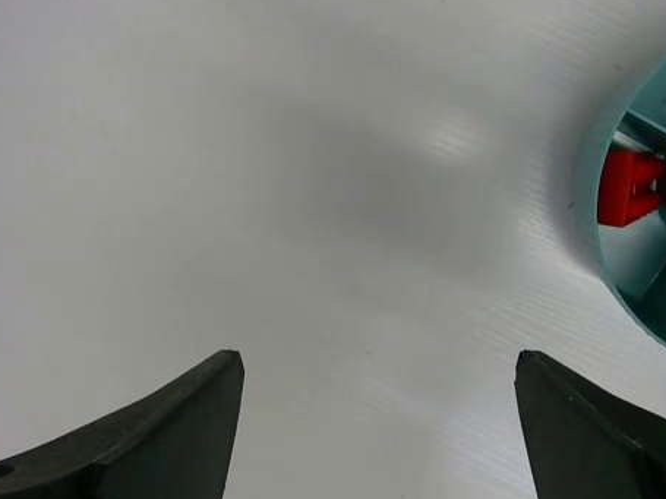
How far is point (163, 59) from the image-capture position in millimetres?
361

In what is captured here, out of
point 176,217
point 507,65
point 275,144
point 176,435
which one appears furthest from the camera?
point 176,217

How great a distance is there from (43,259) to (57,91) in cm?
11.2

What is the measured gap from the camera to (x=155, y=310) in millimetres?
395

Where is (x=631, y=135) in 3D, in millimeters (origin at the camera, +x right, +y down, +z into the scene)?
(153, -59, 283)

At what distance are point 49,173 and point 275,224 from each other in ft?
0.515

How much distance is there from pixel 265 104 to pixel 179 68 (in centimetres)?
5.8

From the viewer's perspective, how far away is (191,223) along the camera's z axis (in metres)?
0.377

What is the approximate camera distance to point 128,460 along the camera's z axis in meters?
0.084

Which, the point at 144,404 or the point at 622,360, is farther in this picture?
the point at 622,360

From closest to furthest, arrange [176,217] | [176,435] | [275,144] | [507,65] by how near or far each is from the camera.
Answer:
[176,435] < [507,65] < [275,144] < [176,217]

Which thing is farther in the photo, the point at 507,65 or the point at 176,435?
the point at 507,65

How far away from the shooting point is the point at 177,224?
0.379 metres

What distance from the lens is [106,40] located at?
1.207 feet

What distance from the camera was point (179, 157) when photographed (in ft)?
1.215

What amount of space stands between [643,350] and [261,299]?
236 millimetres

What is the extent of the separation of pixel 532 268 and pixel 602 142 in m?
0.111

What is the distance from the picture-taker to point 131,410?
104 mm

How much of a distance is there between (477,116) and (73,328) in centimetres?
30.5

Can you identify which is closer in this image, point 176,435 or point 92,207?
point 176,435

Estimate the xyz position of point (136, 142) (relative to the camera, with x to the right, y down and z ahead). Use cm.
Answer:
(-12.2, -6.6, 37.6)

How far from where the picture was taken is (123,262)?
394 millimetres

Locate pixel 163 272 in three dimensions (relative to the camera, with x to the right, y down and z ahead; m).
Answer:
(-0.110, 0.016, 0.388)
